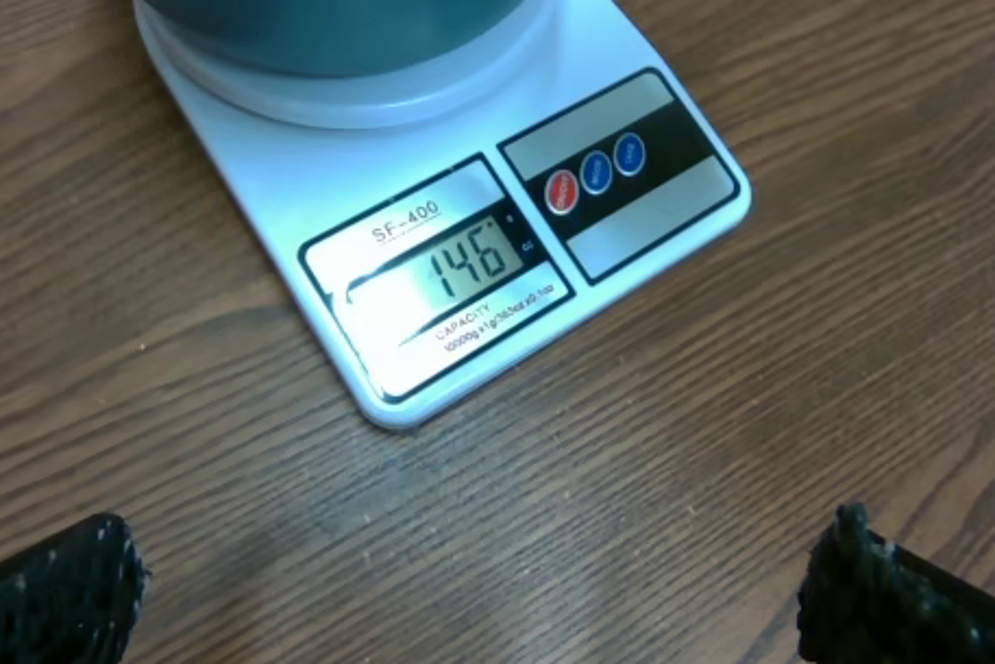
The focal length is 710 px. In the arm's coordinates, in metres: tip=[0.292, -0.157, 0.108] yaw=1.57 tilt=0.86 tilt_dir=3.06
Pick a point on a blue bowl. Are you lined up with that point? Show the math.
Blue bowl: at (332, 1)
Where the gripper would land if lowered straight down: (443, 580)
Offset right in the picture ≈ -0.033 m
Offset up in the picture ≈ 0.120 m
Picture right, in the arm's axes = (cos(yaw), sin(yaw)) = (cos(1.57), sin(1.57)) = (0.001, 1.000)
Picture up, in the arm's axes = (-sin(yaw), cos(yaw)) = (-1.000, 0.001)
Move = offset right × picture right + offset up × picture up = -0.033 × (0.001, 1.000) + 0.120 × (-1.000, 0.001) = (-0.120, -0.033) m
Goal = tip + move = (0.292, -0.157) + (-0.120, -0.033) = (0.172, -0.190) m
Distance to move = √((-0.120)² + (-0.033)²) = 0.124 m
Lined up (within 0.02 m)? 0.124 ≥ 0.02, so no
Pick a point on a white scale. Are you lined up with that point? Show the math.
White scale: at (438, 286)
Where the gripper would land if lowered straight down: (443, 580)
Offset right in the picture ≈ -0.005 m
Offset up in the picture ≈ 0.084 m
Picture right, in the arm's axes = (cos(yaw), sin(yaw)) = (cos(1.57), sin(1.57)) = (0.001, 1.000)
Picture up, in the arm's axes = (-sin(yaw), cos(yaw)) = (-1.000, 0.001)
Move = offset right × picture right + offset up × picture up = -0.005 × (0.001, 1.000) + 0.084 × (-1.000, 0.001) = (-0.084, -0.005) m
Goal = tip + move = (0.292, -0.157) + (-0.084, -0.005) = (0.208, -0.162) m
Distance to move = √((-0.084)² + (-0.005)²) = 0.084 m
Lined up (within 0.02 m)? 0.084 ≥ 0.02, so no
